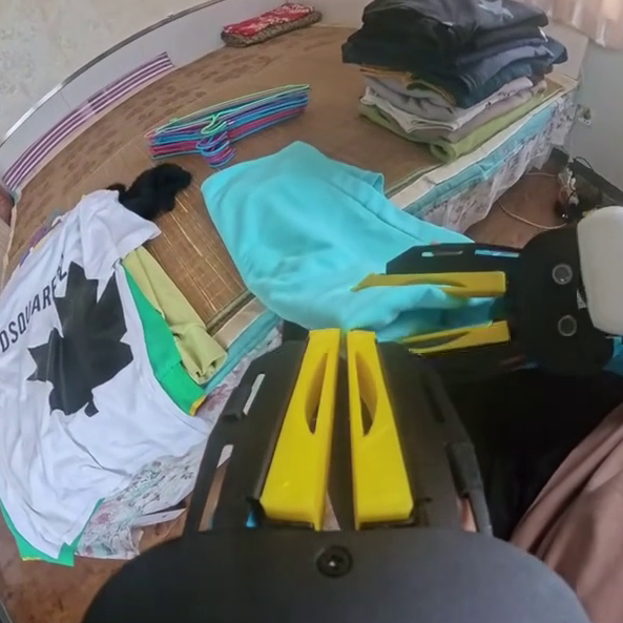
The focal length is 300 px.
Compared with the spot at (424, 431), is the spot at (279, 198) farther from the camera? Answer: yep
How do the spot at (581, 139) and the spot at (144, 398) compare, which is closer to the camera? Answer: spot at (144, 398)
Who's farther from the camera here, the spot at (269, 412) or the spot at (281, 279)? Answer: spot at (281, 279)
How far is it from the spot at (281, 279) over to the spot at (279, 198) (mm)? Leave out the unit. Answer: 172
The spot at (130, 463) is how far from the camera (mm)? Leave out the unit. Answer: 391
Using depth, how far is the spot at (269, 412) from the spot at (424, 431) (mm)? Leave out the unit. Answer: 44
